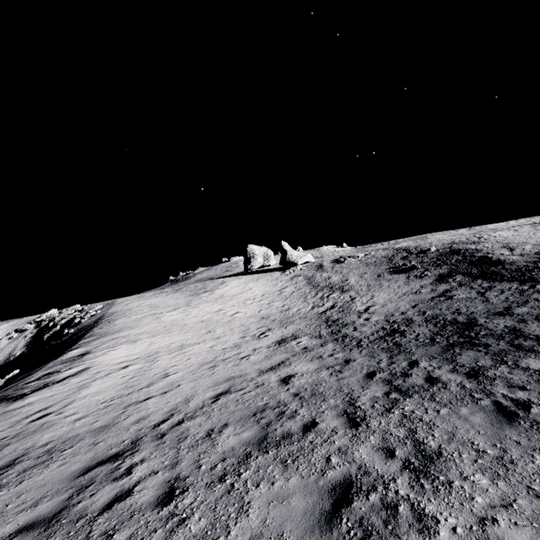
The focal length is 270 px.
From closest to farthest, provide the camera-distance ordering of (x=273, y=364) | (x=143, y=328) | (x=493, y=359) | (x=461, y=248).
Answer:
(x=493, y=359), (x=273, y=364), (x=143, y=328), (x=461, y=248)

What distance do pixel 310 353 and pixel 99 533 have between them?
11010 millimetres

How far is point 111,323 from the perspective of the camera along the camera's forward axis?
31844mm

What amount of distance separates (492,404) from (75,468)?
983 centimetres

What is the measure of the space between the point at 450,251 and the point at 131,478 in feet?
140

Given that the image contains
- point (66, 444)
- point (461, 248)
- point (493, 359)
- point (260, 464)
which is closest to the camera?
point (260, 464)

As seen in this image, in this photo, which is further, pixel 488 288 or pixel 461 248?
pixel 461 248

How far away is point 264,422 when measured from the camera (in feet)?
23.6

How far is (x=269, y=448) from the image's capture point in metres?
5.88

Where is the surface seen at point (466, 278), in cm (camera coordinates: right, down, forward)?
(1847, 83, 2542)

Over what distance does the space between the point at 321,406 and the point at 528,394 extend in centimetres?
476

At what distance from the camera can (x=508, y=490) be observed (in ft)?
12.3

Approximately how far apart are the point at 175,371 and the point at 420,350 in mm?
11866

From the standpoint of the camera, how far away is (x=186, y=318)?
102ft

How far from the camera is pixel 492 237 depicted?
3772 cm

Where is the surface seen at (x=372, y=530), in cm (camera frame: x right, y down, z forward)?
(134, 339, 352)

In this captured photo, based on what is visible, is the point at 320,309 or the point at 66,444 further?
the point at 320,309

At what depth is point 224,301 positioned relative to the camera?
38688mm

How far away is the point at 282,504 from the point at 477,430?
3.98m

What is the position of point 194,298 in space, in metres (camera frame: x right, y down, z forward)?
(-11.83, 4.43, 42.28)

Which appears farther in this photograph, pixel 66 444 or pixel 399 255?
pixel 399 255

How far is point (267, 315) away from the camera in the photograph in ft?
97.1

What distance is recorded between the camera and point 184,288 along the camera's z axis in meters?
53.8
